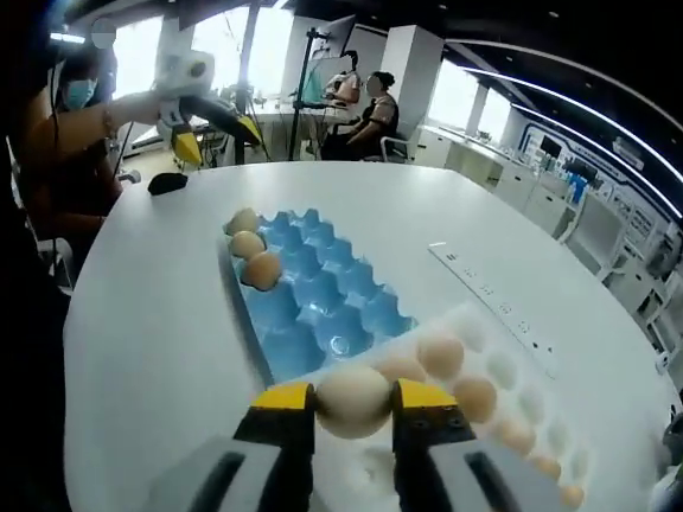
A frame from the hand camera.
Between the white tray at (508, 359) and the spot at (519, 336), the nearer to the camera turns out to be the white tray at (508, 359).
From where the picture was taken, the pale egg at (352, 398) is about 91 mm away.
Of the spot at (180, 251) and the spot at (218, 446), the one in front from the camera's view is the spot at (218, 446).
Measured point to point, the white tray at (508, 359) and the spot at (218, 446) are 258 mm apart.
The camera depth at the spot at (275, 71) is 3210 mm.
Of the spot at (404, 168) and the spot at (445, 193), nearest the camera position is the spot at (445, 193).
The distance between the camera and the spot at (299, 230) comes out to 314 mm.
